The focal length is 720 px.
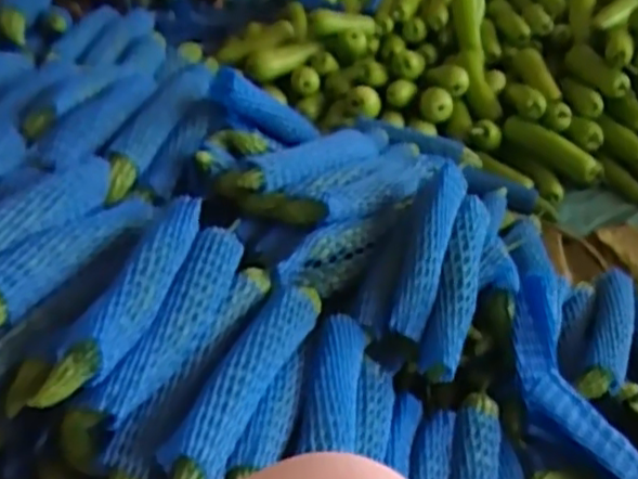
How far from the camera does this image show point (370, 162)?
0.943 meters

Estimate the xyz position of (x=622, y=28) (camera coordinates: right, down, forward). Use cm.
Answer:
(67.3, -46.8, 154.5)

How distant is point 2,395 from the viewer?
0.645 meters

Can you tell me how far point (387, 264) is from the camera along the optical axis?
0.829 metres

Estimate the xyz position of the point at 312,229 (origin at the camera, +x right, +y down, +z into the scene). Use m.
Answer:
(-0.007, -0.012, 0.825)

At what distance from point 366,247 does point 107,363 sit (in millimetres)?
340

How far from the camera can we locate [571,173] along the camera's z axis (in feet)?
4.570

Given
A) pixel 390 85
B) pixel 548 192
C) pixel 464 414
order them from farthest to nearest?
1. pixel 390 85
2. pixel 548 192
3. pixel 464 414

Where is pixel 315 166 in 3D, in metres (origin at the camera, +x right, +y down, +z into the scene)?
(-0.004, -0.093, 0.915)

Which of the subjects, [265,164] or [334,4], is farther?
[334,4]

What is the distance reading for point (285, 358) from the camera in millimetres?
723

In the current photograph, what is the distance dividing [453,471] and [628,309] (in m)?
0.372

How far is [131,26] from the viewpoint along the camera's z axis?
1.231 meters

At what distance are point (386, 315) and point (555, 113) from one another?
32.84 inches

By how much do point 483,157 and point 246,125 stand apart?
65.6cm

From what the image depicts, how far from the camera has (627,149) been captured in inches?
56.26

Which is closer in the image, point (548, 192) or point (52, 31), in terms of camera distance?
point (52, 31)

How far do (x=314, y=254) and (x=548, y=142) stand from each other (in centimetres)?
75.1

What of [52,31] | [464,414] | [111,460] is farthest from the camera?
[52,31]

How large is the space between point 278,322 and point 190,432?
0.157 m

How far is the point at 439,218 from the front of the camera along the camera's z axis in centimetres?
82.2

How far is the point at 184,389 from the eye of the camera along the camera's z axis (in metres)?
0.666
